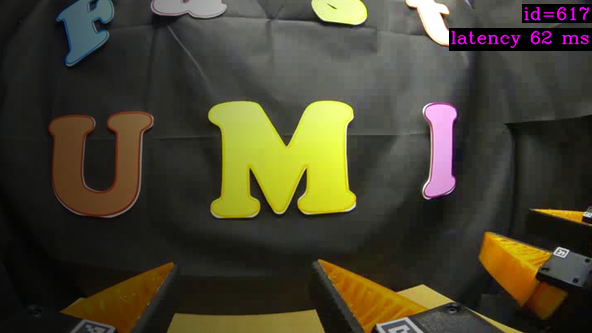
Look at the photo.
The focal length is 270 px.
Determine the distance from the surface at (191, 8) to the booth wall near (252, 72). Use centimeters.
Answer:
22 cm
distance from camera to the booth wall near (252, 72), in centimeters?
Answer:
44 cm
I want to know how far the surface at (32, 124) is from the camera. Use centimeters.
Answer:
32 cm
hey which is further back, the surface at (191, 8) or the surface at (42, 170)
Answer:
the surface at (191, 8)
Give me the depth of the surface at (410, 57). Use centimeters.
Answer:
52 cm
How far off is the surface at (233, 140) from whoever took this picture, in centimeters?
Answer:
43 cm
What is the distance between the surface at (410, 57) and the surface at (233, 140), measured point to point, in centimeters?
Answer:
45 cm
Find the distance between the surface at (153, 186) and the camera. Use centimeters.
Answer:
39 cm
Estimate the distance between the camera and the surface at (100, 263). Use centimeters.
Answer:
36 cm
